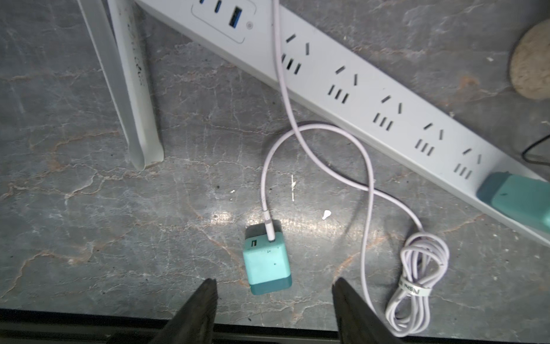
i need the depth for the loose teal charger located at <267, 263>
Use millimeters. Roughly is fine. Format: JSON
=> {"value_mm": 183}
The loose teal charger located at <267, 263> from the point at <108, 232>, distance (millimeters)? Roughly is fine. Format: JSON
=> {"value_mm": 162}
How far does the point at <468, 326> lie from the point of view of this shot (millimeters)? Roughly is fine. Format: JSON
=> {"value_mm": 245}
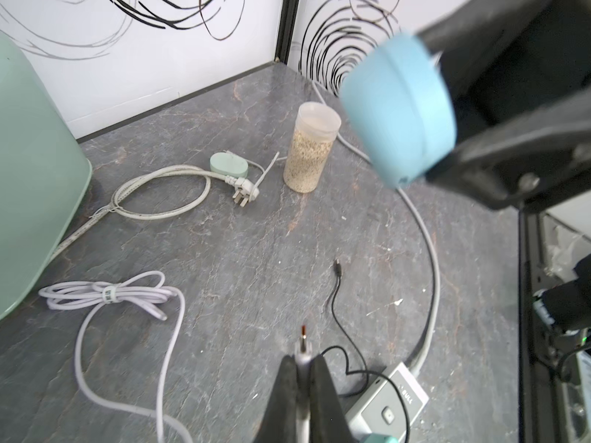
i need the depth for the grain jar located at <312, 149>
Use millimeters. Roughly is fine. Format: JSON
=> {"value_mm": 372}
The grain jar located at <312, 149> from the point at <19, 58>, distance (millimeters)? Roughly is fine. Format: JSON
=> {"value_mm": 313}
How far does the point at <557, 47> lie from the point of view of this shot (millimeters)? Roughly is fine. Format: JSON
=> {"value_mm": 100}
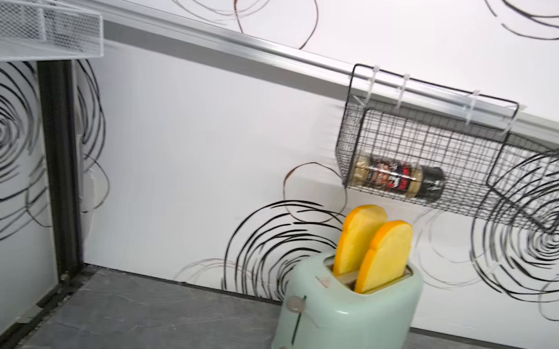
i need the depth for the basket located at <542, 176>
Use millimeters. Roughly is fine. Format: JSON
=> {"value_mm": 464}
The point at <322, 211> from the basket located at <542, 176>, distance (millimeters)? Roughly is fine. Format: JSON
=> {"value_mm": 384}
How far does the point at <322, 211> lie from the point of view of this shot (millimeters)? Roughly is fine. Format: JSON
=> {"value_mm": 526}
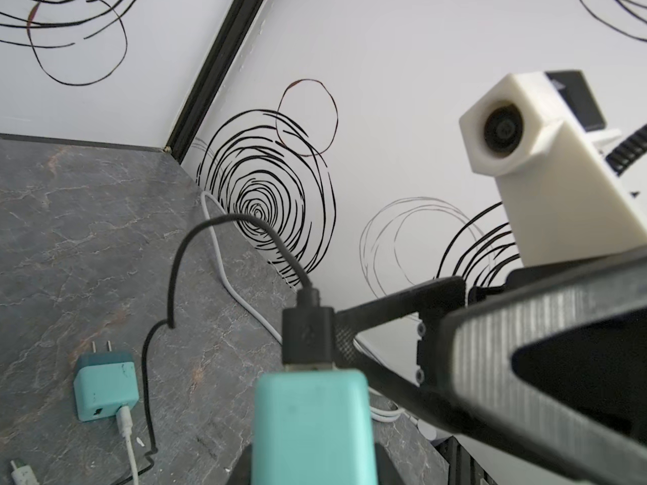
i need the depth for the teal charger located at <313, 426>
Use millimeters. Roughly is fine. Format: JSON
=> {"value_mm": 73}
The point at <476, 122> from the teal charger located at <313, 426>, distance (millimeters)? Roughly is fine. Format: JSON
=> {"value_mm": 140}
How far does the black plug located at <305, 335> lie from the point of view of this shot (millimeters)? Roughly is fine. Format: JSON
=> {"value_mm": 87}
